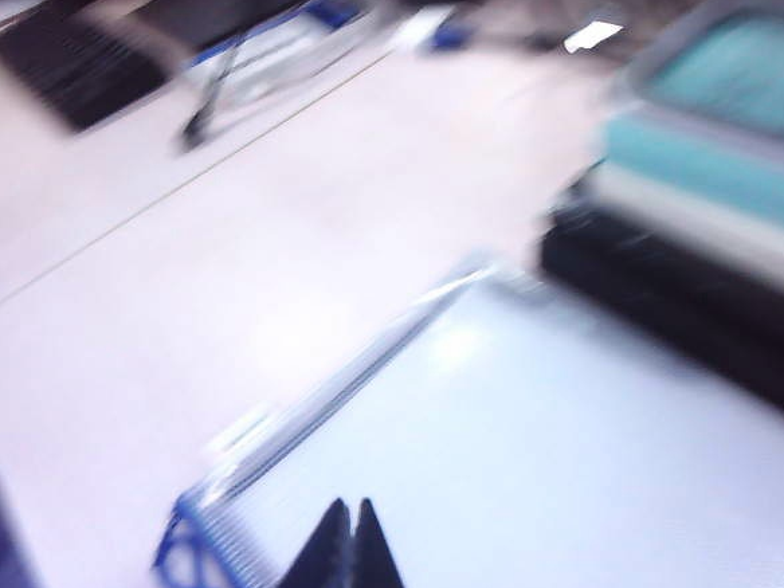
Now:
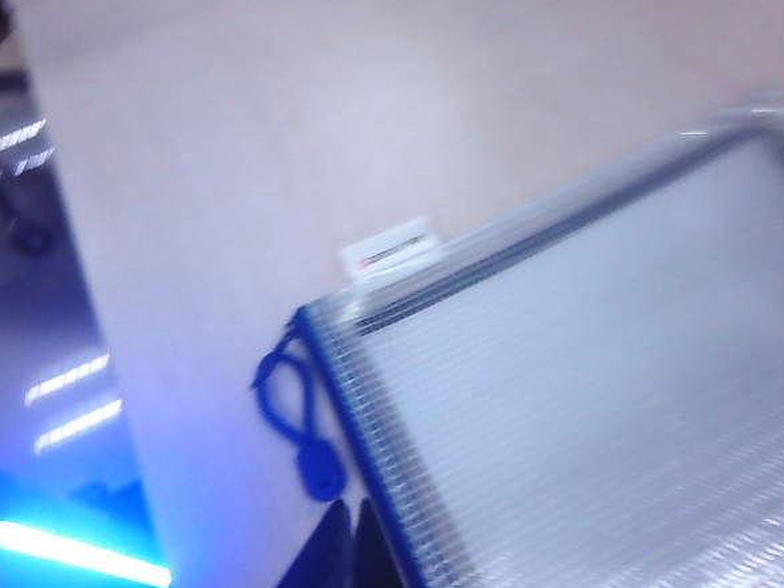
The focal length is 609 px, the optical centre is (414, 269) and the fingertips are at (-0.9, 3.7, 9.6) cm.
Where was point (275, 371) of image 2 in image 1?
[171, 552]
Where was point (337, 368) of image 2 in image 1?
[213, 532]
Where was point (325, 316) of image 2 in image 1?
[200, 495]
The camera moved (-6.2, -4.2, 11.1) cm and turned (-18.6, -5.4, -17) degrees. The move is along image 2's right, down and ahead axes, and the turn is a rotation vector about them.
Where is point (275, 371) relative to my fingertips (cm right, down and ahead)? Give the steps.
Match in image 1: (171, 552)
Lens distortion: small
Without the rotation = (171, 552) rotated by (18.6, 5.4, 17) degrees = (213, 269)
Shift in y = 269 - 371 = -102 px
Pixels from centre = 269 - 269 = 0 px
Depth = (focal length * move down - pixels from centre * move ahead) / shift = (609 * (-4.2) - 0 * 11.1) / (-102) = (-2557.8 - 0) / (-102) = -2557.8 / (-102) = 25.1 cm
Right of the camera = (x - centre x) * depth / focal length = (275 - 414) * 25.1 / 609 = -5.7 cm
Down from the camera = (y - centre y) * depth / focal length = (371 - 269) * 25.1 / 609 = 4.2 cm
Offset = (right, down, depth) - fingertips = (-5.7, 4.2, 25.1) - (-0.9, 3.7, 9.6) = (-4.8, 0.5, 15.5) cm
Is that point where the fingertips would close? no
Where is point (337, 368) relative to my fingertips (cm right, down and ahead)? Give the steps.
Match in image 1: (213, 532)
Lens distortion: small
Without the rotation = (213, 532) rotated by (18.6, 5.4, 17) degrees = (252, 264)
Shift in y = 264 - 368 = -104 px
Pixels from centre = 264 - 269 = -5 px
Depth = (focal length * move down - pixels from centre * move ahead) / shift = (609 * (-4.2) - (-5) * 11.1) / (-104) = (-2557.8 - (-55.5)) / (-104) = -2502.3 / (-104) = 24.1 cm
Right of the camera = (x - centre x) * depth / focal length = (337 - 414) * 24.1 / 609 = -3.0 cm
Down from the camera = (y - centre y) * depth / focal length = (368 - 269) * 24.1 / 609 = 3.9 cm
Offset = (right, down, depth) - fingertips = (-3.0, 3.9, 24.1) - (-0.9, 3.7, 9.6) = (-2.1, 0.2, 14.5) cm
Is that point where the fingertips would close? no
